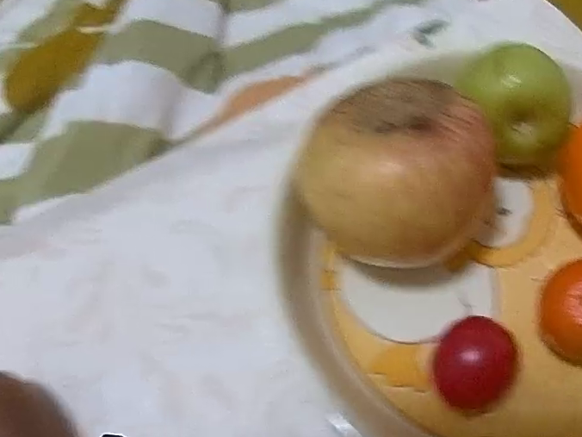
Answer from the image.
> Answer false or true: the small red fruit at <474, 363> would be the longer one if set beside the large apple at <396, 171>.
false
> If I tell someone standing where the camera is to look left of the large apple at <396, 171> to find the green apple at <517, 100>, is that correct advice?
no
> Seen by the camera, which item is not farther right, the large apple at <396, 171> or the green apple at <517, 100>?
the large apple
> Calling sorted(objects, key=lambda o: o.y) on pixel coordinates with y pointing down, which is last, the small red fruit at <474, 363> or the green apple at <517, 100>?
the small red fruit
> If the picture loses rows of pixels from its top, does the large apple at <396, 171> outlast the small red fruit at <474, 363>?
no
